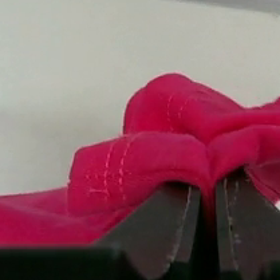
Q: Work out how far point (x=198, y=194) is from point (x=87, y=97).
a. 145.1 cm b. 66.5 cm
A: b
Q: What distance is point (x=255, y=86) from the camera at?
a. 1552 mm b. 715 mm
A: b
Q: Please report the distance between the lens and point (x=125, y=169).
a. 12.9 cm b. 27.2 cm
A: a
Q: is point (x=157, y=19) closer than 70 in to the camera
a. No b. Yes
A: b
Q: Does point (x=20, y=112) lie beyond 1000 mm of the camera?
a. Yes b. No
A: b
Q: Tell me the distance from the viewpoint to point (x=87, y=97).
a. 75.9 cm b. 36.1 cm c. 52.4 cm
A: a
